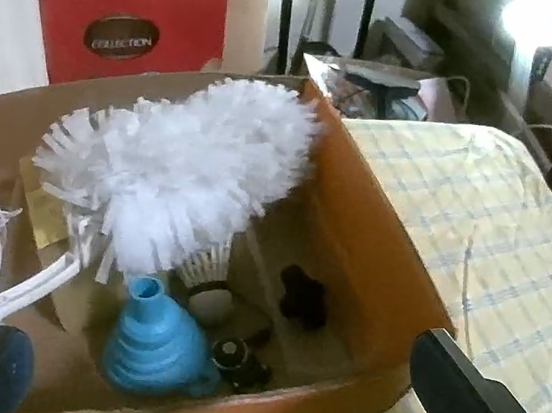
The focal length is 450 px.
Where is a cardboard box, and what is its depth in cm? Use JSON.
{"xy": [340, 228], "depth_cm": 29.8}
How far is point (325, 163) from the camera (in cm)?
31.8
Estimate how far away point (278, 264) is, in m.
0.323
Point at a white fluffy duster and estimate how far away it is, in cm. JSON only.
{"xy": [169, 178], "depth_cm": 24.1}
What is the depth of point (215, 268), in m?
0.289
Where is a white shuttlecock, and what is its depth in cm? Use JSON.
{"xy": [206, 271], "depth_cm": 28.4}
